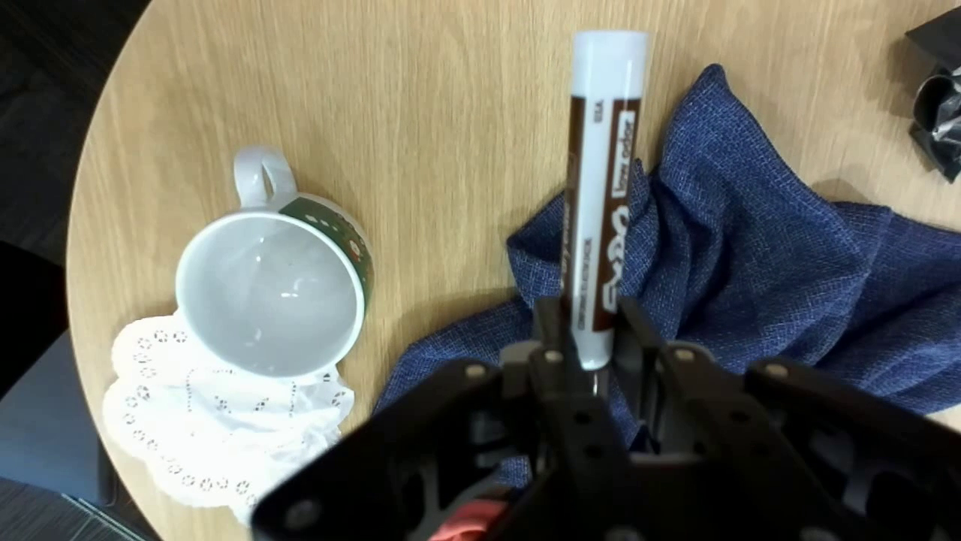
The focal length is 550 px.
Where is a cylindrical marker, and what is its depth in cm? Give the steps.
Location: (604, 197)
Edges: (567, 198), (628, 202)
Size in pixels = √((628 - 567)² + (202 - 198)²) = 61 px
True size ≈ 1.6 cm
Depth = focal length × true size / size in pixels = 550 × 1.6 / 61 = 14.4 cm
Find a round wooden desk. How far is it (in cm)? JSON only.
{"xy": [428, 98], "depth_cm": 38.7}
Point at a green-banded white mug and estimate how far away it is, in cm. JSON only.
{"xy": [272, 285], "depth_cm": 42.7}
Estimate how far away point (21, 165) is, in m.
1.156
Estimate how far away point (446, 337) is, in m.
0.439
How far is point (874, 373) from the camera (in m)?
0.409
